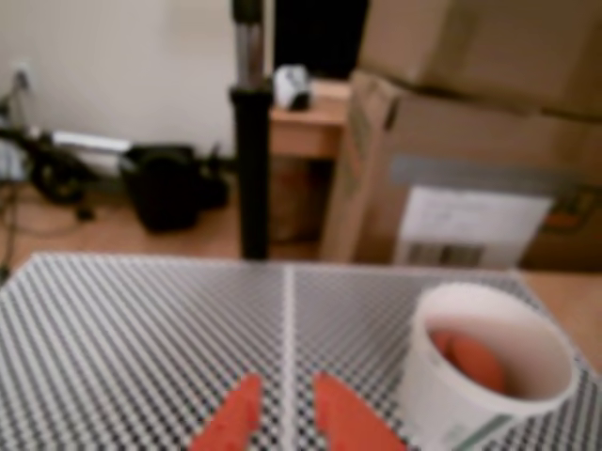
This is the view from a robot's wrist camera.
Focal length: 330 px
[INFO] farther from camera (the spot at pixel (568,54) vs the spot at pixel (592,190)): spot at pixel (592,190)
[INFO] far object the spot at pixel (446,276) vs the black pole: spot at pixel (446,276)
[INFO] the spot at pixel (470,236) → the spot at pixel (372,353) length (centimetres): 32.6
